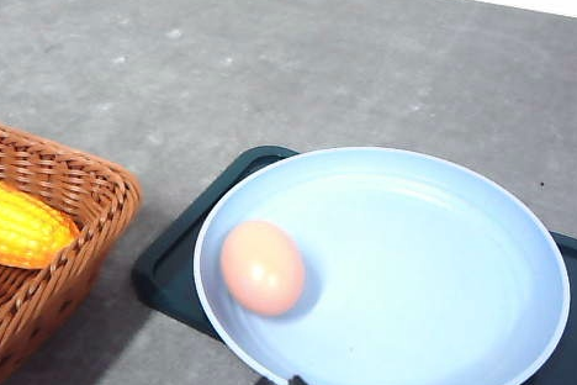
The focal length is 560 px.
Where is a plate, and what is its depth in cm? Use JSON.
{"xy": [433, 306], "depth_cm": 30.7}
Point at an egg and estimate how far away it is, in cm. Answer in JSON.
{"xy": [263, 269], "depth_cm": 28.1}
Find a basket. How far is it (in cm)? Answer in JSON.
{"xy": [16, 306], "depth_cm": 24.6}
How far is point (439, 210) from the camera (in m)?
0.351
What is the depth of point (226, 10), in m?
0.586
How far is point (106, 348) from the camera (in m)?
0.301
